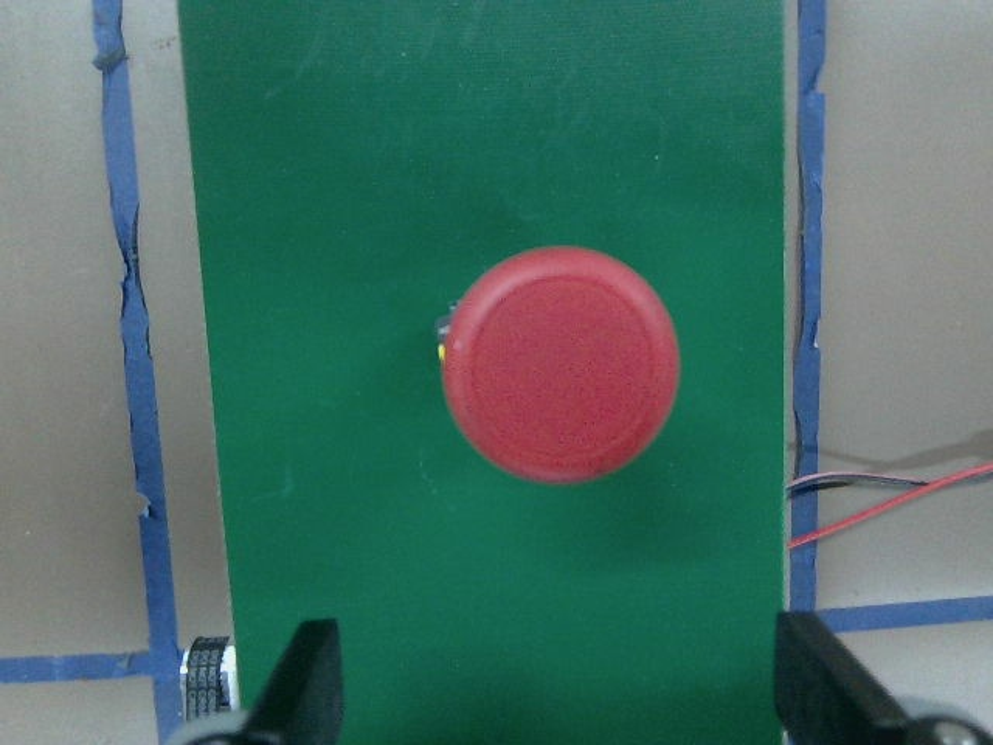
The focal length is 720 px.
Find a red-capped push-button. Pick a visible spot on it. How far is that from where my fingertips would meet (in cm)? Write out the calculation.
Where the fingertips would meet: pixel (552, 632), depth ≈ 16.0 cm
Red-capped push-button: pixel (559, 363), depth ≈ 14.2 cm
Forward = object depth - fingertip depth = 14.2 - 16.0 = -1.8 cm
Right of the fingertips ≈ 0.0 cm
Down from the fingertips ≈ -5.9 cm
Straight-line distance = √(forward² + right² + down²) = √((-1.8)² + 0.0² + (-5.9)²) = 6.2 cm
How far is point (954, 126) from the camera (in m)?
0.256
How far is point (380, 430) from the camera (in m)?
0.186
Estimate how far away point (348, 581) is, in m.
0.190
